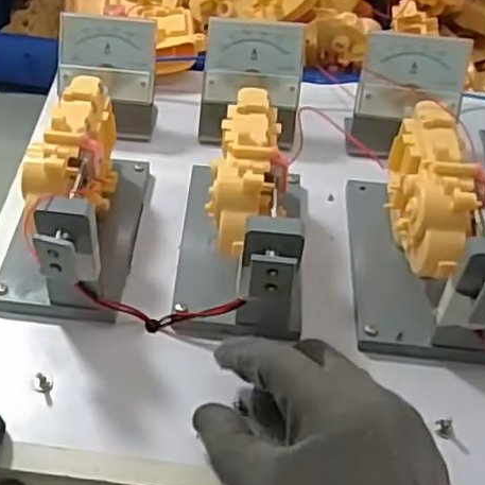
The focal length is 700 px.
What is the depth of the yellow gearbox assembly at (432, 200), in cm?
37.6
